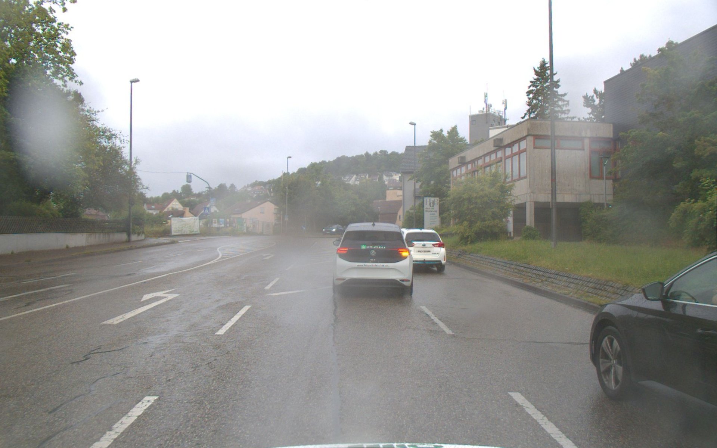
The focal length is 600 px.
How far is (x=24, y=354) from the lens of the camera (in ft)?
23.1

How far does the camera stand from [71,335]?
27.3 ft

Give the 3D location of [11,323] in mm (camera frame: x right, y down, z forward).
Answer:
(-5382, 1500, 9181)

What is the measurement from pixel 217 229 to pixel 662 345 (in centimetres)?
6810

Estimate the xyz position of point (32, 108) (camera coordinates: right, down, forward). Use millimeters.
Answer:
(-15612, -5032, 28336)

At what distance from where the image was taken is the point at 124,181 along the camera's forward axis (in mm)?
38036

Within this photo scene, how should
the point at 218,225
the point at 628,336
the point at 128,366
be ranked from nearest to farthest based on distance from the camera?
1. the point at 628,336
2. the point at 128,366
3. the point at 218,225

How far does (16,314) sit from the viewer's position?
1032cm

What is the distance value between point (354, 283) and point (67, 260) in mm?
17962

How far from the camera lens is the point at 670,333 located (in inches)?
182

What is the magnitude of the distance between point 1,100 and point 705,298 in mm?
29998

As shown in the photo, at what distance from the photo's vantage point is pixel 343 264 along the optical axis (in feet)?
40.8

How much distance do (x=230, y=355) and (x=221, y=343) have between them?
82cm

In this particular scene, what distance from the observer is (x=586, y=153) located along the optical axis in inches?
1511

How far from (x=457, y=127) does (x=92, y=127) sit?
112ft

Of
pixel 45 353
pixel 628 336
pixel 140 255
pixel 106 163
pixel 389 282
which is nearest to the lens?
pixel 628 336

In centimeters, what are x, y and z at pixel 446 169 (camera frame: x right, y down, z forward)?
(741, -440, 5465)

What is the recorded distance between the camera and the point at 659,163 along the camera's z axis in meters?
25.0

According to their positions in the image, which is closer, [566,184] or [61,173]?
[61,173]

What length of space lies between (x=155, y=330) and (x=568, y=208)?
38.0m

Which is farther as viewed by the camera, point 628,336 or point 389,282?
point 389,282

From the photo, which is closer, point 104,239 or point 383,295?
point 383,295

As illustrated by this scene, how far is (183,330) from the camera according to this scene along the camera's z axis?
8.57 meters
